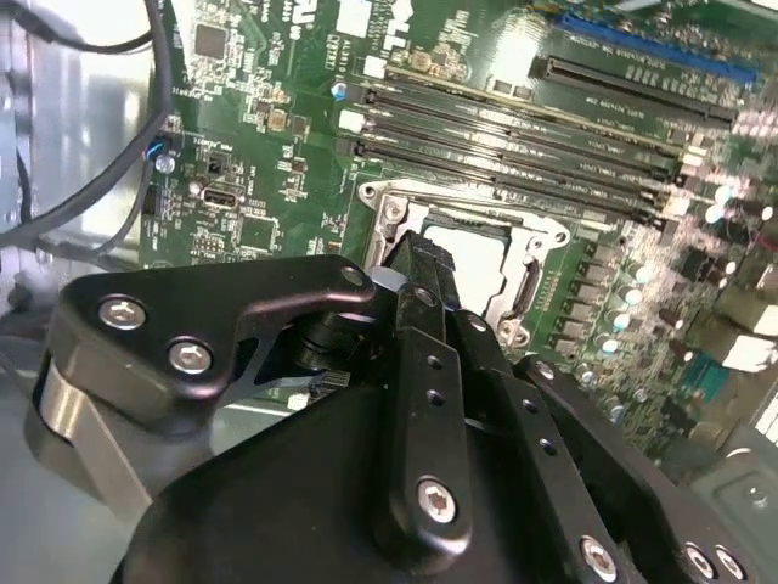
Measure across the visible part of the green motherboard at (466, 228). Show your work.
Real span: about 30.0 cm
Opposite edges: (142, 228), (770, 228)
Span in the image = 770 - 142 = 628 px
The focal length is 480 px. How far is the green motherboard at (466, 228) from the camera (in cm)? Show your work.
Distance = focal length * real span / span in the image = 480 * 30.0 / 628 = 22.9 cm
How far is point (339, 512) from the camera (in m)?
0.065
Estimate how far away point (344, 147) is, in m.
0.193
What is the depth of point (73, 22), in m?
0.194
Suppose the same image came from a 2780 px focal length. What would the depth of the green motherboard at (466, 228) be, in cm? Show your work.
Distance = focal length * real span / span in the image = 2780 * 30.0 / 628 = 132.8 cm
